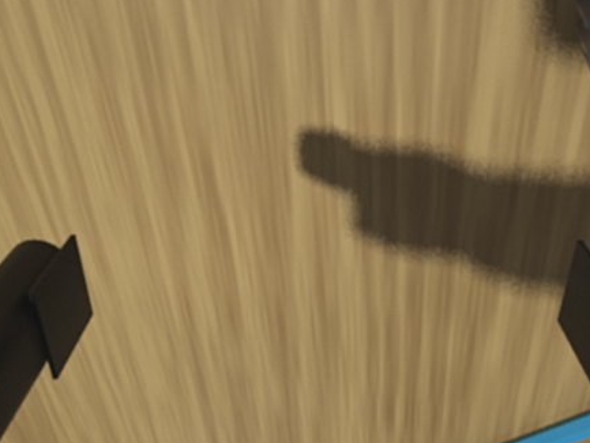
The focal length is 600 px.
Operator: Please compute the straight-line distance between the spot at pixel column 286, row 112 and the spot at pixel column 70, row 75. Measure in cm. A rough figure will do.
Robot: 7 cm
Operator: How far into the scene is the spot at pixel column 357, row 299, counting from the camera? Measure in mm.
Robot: 196 mm
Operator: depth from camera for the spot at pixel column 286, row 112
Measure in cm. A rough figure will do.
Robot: 17 cm
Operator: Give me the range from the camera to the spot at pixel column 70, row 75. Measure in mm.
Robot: 179 mm
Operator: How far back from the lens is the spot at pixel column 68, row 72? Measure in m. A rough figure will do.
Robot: 0.18 m
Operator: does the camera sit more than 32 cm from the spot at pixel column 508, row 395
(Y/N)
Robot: N
